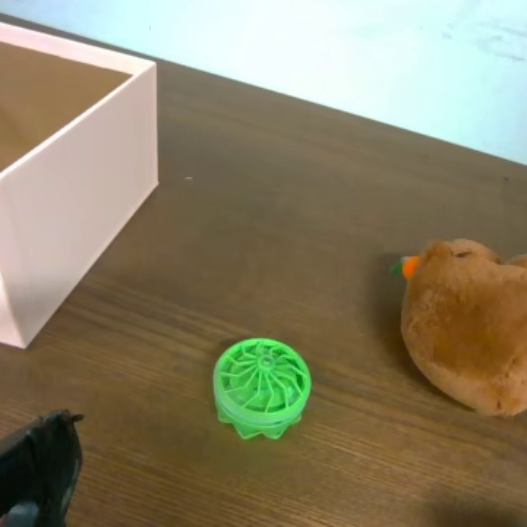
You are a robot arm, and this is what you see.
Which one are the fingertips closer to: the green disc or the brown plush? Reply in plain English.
Go with the green disc.
